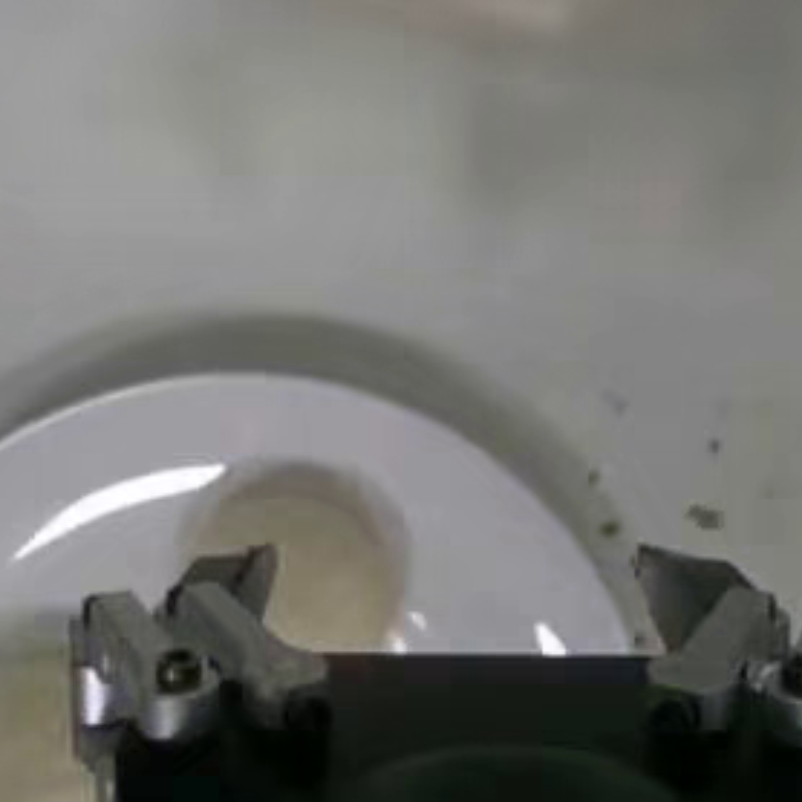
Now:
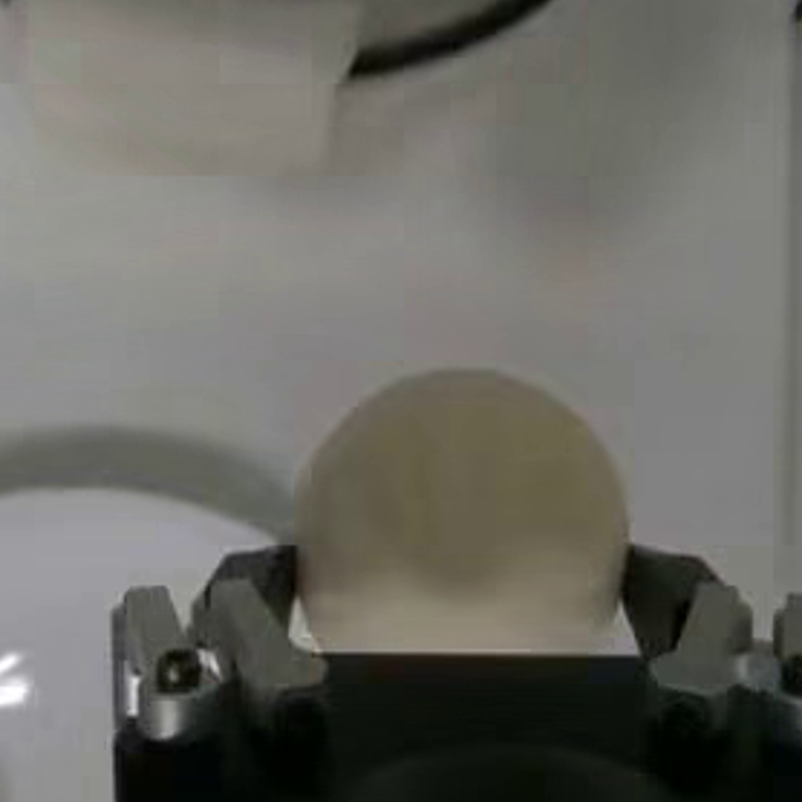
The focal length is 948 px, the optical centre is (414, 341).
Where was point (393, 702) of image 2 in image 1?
on the gripper
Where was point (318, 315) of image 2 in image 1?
[538, 201]
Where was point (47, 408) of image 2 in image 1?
[237, 282]
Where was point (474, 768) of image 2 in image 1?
on the gripper
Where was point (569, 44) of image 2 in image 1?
out of view
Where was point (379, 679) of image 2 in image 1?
on the gripper
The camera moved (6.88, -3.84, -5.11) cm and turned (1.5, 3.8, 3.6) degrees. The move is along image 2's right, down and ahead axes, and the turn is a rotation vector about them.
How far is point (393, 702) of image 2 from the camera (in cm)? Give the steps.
In image 1: it moves with the camera, so can't triangulate
Estimated depth ~ 15.2 cm
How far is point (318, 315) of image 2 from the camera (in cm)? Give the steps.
In image 1: (538, 201)
Lens distortion: small
Without the rotation = (538, 201) rotated by (-1.5, -3.8, -3.6) degrees = (466, 222)
Parallax in x = 466 - 318 = 148 px
Pixels from centre = 466 - 414 = 52 px
Depth = (focal length * move right - pixels from centre * move ahead) / parallax = (948 * 6.88 - 52 * (-5.11)) / 148 = (6522.24 - (-265.72)) / 148 = 6787.96 / 148 = 45.9 cm
